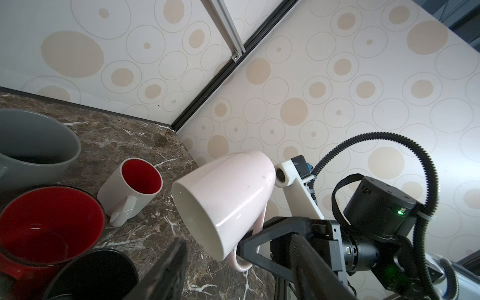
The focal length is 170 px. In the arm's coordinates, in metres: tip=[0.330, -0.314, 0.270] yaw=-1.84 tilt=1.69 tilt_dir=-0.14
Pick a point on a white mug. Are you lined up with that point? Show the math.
White mug: at (139, 178)
Going straight down, the gripper lands: below the picture
Error right in the picture ≈ -0.080 m
Error up in the picture ≈ 0.258 m
Picture right, in the arm's axes = (cos(yaw), sin(yaw)) = (cos(-1.84), sin(-1.84)) = (-0.266, -0.964)
Picture up, in the arm's axes = (-sin(yaw), cos(yaw)) = (0.964, -0.266)
Move = error right · picture right + error up · picture up = -0.080 · (-0.266, -0.964) + 0.258 · (0.964, -0.266) = (0.270, 0.008) m
Goal = tip + move = (0.330, -0.314) + (0.270, 0.008) = (0.600, -0.306) m
Length of the move = √(0.270² + 0.008²) = 0.270 m
Lined up (within 0.02 m)? 0.270 ≥ 0.02, so no
